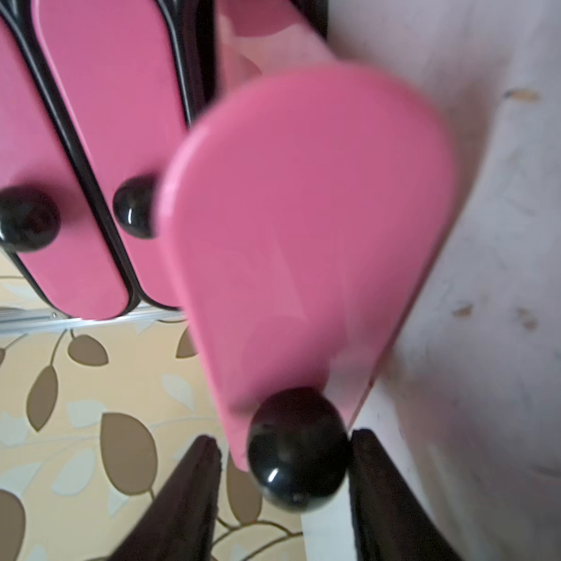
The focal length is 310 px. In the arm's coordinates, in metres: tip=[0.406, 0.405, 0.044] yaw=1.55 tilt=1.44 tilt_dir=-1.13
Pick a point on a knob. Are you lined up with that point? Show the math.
Knob: pixel (297, 449)
Going straight down, the gripper lands at: (415, 431)
Gap right in the picture ≈ 0.003 m
Gap up in the picture ≈ 0.020 m (as if seen from straight overhead; perspective puts the point's pixel below the landing spot)
Picture right, in the arm's axes = (cos(yaw), sin(yaw)) = (cos(1.55), sin(1.55)) = (0.021, 1.000)
Picture up, in the arm's axes = (-sin(yaw), cos(yaw)) = (-1.000, 0.021)
Move = gap right · picture right + gap up · picture up = 0.003 · (0.021, 1.000) + 0.020 · (-1.000, 0.021) = (-0.020, 0.003) m
New position = tip + move = (0.406, 0.405) + (-0.020, 0.003) = (0.386, 0.408) m
Distance to move = √((-0.020)² + 0.003²) = 0.02022 m
Lined up (within 0.02 m)? 0.02022 ≥ 0.02, so no
